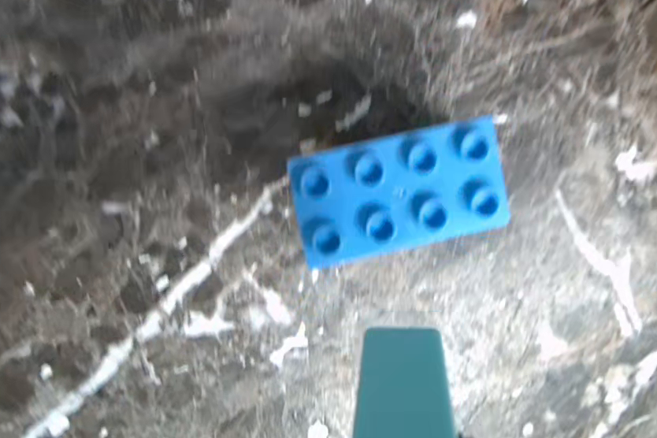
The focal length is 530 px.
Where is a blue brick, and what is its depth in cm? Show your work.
Position in the image: (406, 191)
Opposite edges: (296, 215), (502, 169)
Size in the image = √((502 − 296)² + (215 − 169)²) = 211 px
Actual size ≈ 6.3 cm
Depth = focal length × actual size ÷ size in the image = 530 × 6.3 ÷ 211 = 15.8 cm
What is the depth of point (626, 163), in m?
0.228
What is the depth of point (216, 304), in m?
0.213
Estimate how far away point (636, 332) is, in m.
0.232
